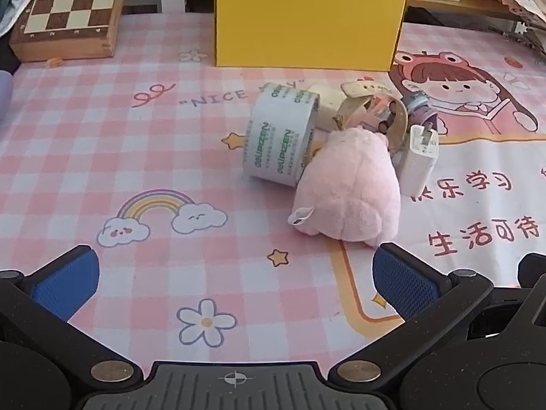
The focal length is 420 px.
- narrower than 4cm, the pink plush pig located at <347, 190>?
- no
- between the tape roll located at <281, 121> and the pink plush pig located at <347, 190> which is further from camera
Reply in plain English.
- When the tape roll located at <281, 121> and the pink plush pig located at <347, 190> are compared by camera distance, the farther is the tape roll.
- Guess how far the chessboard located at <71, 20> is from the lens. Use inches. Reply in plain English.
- The distance from the camera to the chessboard located at <71, 20> is 20.5in.
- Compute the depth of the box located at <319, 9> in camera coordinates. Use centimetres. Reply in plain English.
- Relative to the camera, the box located at <319, 9> sits at a depth of 48.2cm.
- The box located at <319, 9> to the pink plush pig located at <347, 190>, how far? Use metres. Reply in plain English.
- The box located at <319, 9> and the pink plush pig located at <347, 190> sit about 0.281m from each other.
